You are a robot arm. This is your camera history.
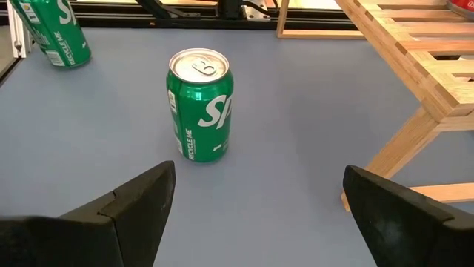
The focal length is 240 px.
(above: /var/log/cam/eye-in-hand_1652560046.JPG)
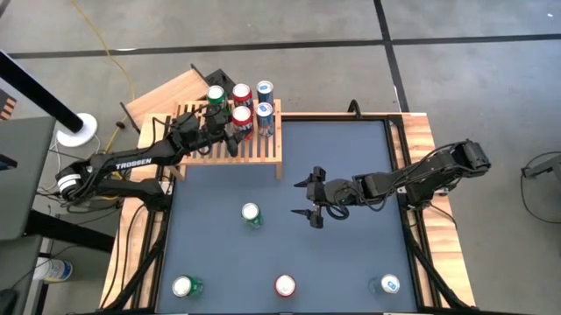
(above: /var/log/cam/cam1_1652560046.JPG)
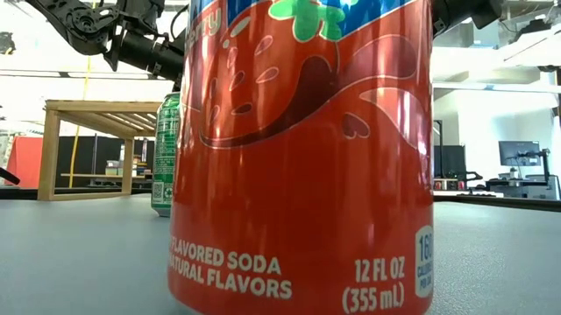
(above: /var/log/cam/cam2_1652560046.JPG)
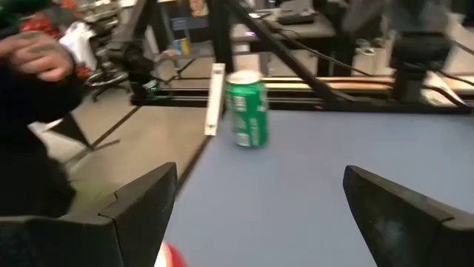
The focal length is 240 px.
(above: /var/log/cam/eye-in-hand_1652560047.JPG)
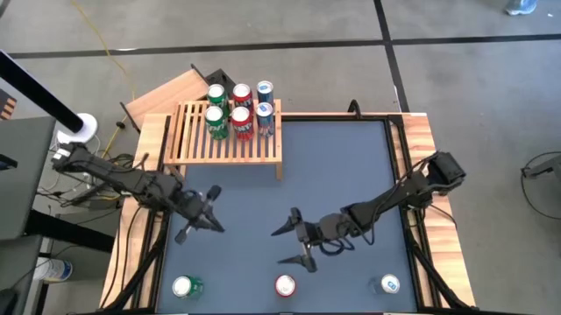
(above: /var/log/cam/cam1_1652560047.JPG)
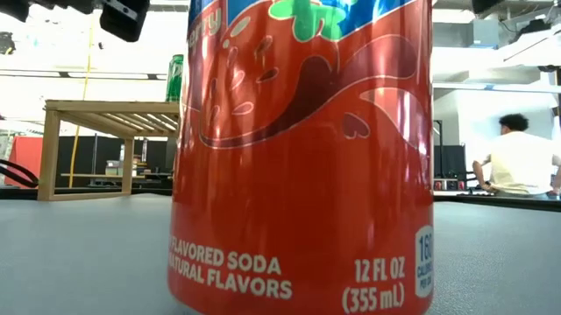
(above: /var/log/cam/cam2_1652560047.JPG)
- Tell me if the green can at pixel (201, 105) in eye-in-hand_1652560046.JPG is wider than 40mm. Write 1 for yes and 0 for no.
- 1
